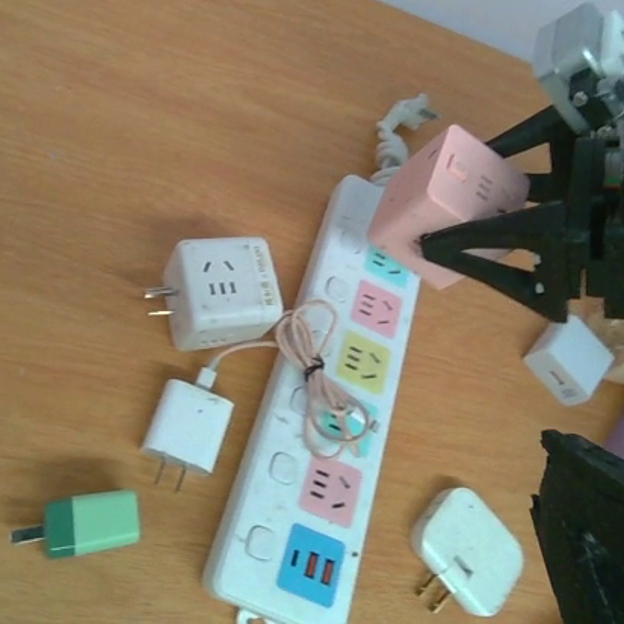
With the camera held level facing south, which way from centre lies the metal prong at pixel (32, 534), west or east? east
The metal prong would fall on which page of a book spread, left or right, if the image is printed mirrored? right
If the wrist camera rolled 180 degrees about its lens axis, on which side of the white cube socket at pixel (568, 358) would the white power strip appear, right or left? right
Suppose the image is cut down the middle and the two halves trade places. Would the white cube socket then sit in the left-hand half? yes
Rebuilding this photo as paper cutout layers, should the metal prong be placed behind the white cube socket? no
